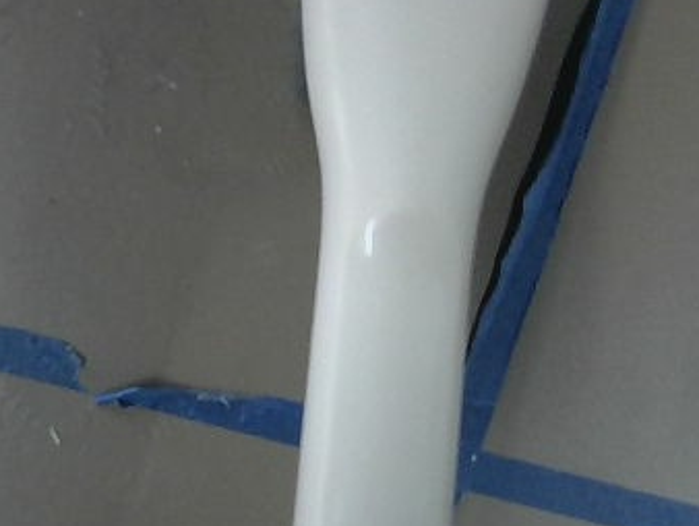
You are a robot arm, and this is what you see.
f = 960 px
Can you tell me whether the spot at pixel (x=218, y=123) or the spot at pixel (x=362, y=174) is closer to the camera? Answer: The spot at pixel (x=362, y=174)
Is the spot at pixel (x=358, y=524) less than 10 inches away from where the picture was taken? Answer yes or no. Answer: Yes
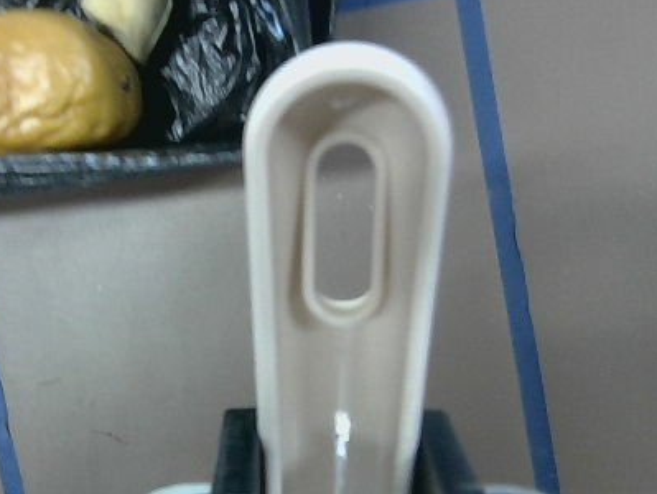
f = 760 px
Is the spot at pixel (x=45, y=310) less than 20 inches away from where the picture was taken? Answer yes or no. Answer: Yes
